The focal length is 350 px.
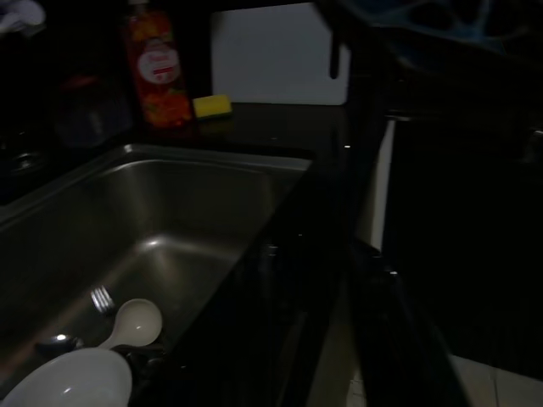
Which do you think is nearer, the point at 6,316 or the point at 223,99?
the point at 6,316

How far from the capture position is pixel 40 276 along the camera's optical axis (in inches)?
19.72

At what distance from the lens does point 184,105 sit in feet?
2.141

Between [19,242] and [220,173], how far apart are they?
301 mm

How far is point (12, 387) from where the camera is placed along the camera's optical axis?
455 millimetres

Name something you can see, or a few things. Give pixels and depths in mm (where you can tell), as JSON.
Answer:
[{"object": "white board", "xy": [276, 52]}, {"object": "fork", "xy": [103, 298], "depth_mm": 553}, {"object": "white bowl", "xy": [68, 381], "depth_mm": 439}, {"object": "white spoon", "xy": [136, 320], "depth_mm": 508}]

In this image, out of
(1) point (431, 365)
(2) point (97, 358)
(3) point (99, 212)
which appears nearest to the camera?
(1) point (431, 365)

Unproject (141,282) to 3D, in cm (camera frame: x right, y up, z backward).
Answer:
(-23.1, -14.6, -59.8)

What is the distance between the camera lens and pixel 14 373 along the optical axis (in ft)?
1.532

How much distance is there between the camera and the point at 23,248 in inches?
18.67

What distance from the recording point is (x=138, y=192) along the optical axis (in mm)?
615

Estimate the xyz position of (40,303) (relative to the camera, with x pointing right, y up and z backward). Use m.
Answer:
(-0.346, -0.156, -0.505)

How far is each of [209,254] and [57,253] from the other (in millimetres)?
240

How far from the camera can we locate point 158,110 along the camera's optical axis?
62.9 cm

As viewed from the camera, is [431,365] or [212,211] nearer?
[431,365]

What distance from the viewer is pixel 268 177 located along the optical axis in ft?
1.777

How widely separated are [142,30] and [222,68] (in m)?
0.194

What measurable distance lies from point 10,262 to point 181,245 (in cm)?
26.2
